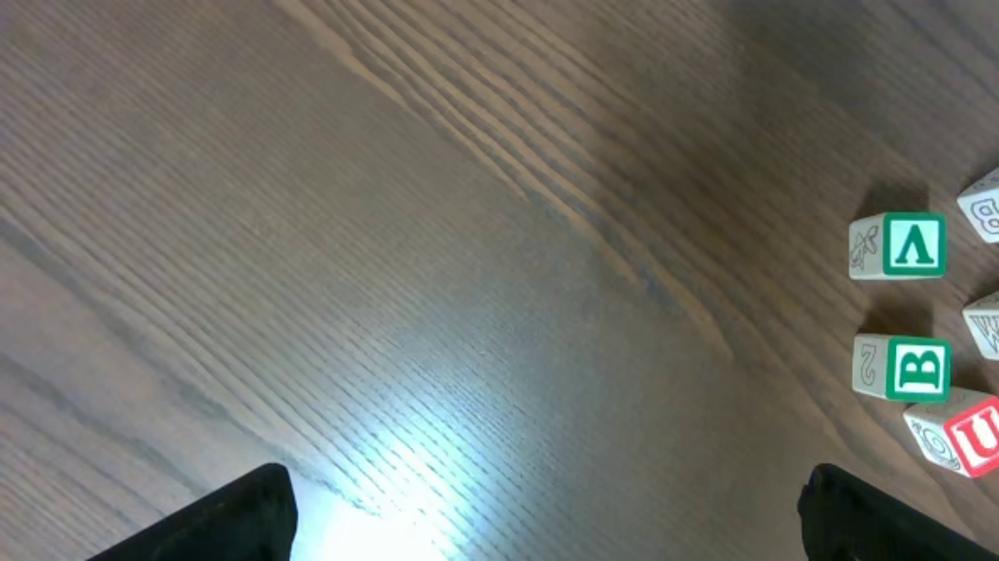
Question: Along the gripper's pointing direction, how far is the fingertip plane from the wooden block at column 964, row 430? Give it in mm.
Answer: Approx. 135 millimetres.

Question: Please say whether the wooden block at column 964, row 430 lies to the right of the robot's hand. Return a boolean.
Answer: true

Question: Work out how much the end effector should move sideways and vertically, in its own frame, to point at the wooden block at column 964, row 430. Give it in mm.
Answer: 201 millimetres right, then 95 millimetres down.

